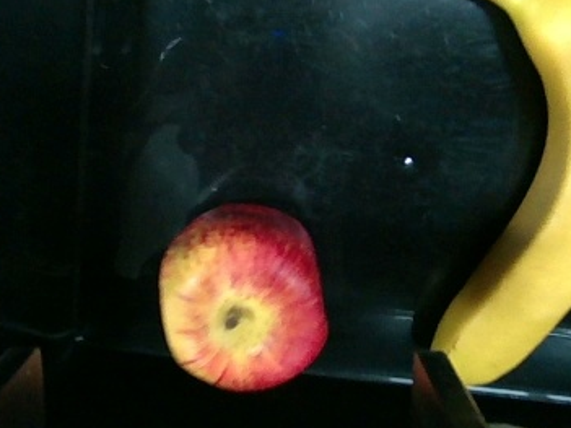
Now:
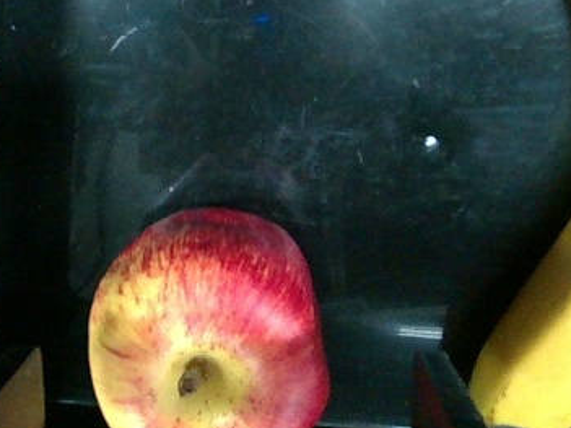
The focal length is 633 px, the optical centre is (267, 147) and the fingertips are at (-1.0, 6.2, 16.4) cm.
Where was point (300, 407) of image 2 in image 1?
[307, 341]
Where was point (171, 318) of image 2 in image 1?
[222, 274]
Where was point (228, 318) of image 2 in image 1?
[260, 276]
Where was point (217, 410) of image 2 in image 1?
[249, 342]
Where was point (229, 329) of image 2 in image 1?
[260, 284]
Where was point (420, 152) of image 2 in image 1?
[400, 168]
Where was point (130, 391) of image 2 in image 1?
[191, 324]
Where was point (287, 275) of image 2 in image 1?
[300, 251]
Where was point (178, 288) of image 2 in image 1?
[226, 255]
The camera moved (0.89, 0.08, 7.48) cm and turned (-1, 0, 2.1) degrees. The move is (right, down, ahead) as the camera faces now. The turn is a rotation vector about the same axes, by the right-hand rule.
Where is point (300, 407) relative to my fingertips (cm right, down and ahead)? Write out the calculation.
Same point in image 1: (307, 341)
Lens distortion: small
Without the rotation = (307, 341) rotated by (1, 0, -2.1) degrees = (314, 327)
Shift in y = 327 - 407 = -80 px
Pixels from centre = 327 - 147 = 180 px
Depth = (focal length * move down - pixels from centre * move ahead) / shift = (633 * 0.08 - 180 * 7.48) / (-80) = (50.64 - 1346.4) / (-80) = -1295.76 / (-80) = 16.2 cm
Right of the camera = (x - centre x) * depth / focal length = (300 - 267) * 16.2 / 633 = 0.8 cm
Down from the camera = (y - centre y) * depth / focal length = (407 - 147) * 16.2 / 633 = 6.7 cm
From the fingertips = (right, down, depth) - fingertips = (0.8, 6.7, 16.2) - (-1.0, 6.2, 16.4) = (1.8, 0.5, -0.2) cm
Would closing now pinch that exact spot? yes
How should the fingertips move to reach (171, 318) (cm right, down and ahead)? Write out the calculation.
Same point in image 1: (222, 274)
Lens distortion: small
Without the rotation = (222, 274) rotated by (1, 0, -2.1) degrees = (227, 264)
Shift in x = 227 - 171 = 56 px
Pixels from centre = 227 - 267 = -40 px
Depth = (focal length * move right - pixels from centre * move ahead) / shift = (633 * 0.89 - (-40) * 7.48) / 56 = (563.37 - (-299.2)) / 56 = 862.57 / 56 = 15.4 cm
Right of the camera = (x - centre x) * depth / focal length = (171 - 267) * 15.4 / 633 = -2.3 cm
Down from the camera = (y - centre y) * depth / focal length = (318 - 147) * 15.4 / 633 = 4.2 cm
From the fingertips = (right, down, depth) - fingertips = (-2.3, 4.2, 15.4) - (-1.0, 6.2, 16.4) = (-1.3, -2.0, -1.0) cm
Would closing now pinch that exact spot? no
